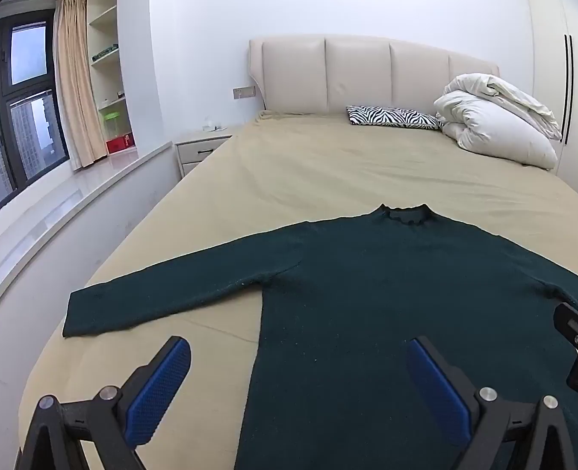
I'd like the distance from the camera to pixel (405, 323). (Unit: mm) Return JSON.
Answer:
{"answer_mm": 300}
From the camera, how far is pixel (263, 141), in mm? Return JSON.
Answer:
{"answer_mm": 1095}
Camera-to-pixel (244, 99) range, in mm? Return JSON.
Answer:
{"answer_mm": 1807}
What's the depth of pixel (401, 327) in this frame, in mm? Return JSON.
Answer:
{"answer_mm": 296}
